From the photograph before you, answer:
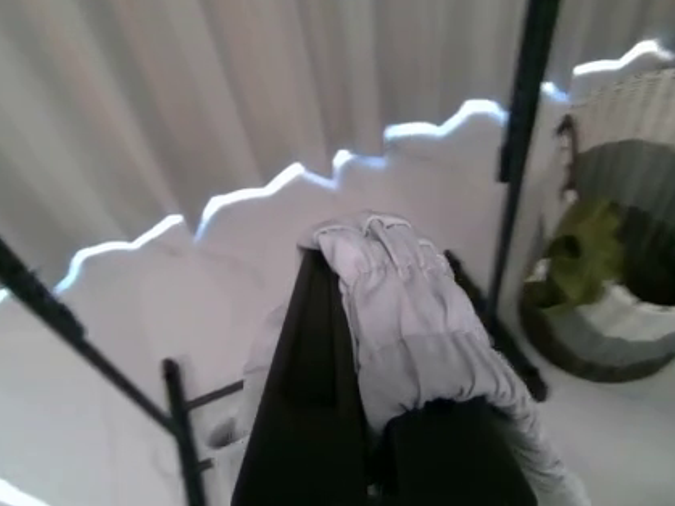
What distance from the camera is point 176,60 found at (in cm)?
117.1

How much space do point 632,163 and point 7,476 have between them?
150.0cm

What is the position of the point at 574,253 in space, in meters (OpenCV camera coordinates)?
(0.328, 0.001, 0.746)

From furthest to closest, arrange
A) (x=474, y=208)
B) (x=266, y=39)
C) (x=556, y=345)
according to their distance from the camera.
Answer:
(x=474, y=208)
(x=266, y=39)
(x=556, y=345)

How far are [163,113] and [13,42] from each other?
344mm

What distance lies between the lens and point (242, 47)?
1.205 metres

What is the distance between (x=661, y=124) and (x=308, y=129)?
795 millimetres

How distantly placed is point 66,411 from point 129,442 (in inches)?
7.66

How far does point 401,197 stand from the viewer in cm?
147.6

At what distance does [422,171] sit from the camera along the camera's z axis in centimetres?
152.7

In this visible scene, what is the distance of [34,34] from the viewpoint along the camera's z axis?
1016 millimetres

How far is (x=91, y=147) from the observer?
1.240 meters

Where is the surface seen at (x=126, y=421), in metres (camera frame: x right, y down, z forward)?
(-0.480, 0.385, 1.158)

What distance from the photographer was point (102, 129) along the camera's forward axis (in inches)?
48.19

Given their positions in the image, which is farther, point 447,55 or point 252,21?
point 447,55

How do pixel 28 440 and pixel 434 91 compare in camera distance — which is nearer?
pixel 28 440

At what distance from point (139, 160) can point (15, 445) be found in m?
0.735

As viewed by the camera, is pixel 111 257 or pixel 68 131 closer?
pixel 68 131

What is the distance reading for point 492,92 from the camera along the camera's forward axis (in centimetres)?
160.3

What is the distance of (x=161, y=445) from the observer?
1113 mm

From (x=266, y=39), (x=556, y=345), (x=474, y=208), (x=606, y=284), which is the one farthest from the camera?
(x=474, y=208)

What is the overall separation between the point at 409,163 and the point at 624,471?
0.930m

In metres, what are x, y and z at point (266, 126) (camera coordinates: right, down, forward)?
(-0.189, -0.337, 1.389)
